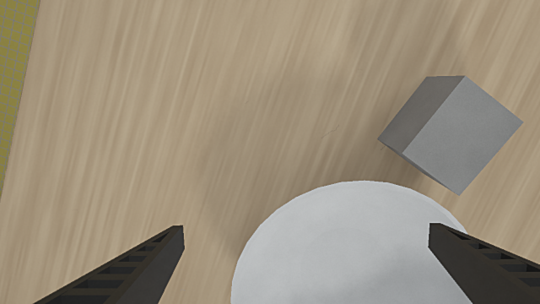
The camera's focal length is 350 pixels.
The three-part move needed to put the fingertips on the bowl near (348, 250) is 1.7 inches right, 2.6 inches down and 4.8 inches forward.
The three-part move needed to put the fingertips on the block near (450, 130) is 3.5 inches right, 1.4 inches up and 2.9 inches forward.
The three-part move needed to put the fingertips on the spot at pixel (174, 282) is 3.8 inches left, 3.8 inches down and 4.9 inches forward.
The three-part move needed to put the fingertips on the spot at pixel (71, 67) is 6.3 inches left, 2.9 inches up and 4.7 inches forward.
The three-part move needed to put the fingertips on the spot at pixel (51, 145) is 7.2 inches left, 0.6 inches up and 4.7 inches forward.
